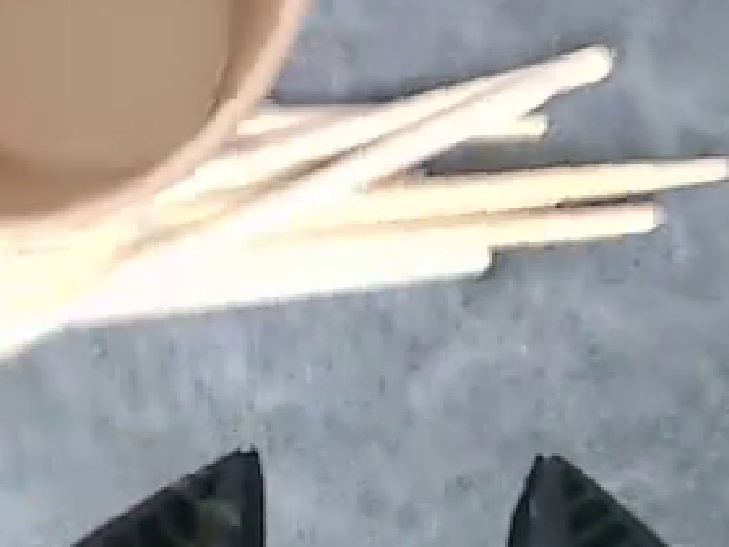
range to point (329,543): 24.6 centimetres
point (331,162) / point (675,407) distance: 8.6 centimetres
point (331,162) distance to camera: 22.3 centimetres
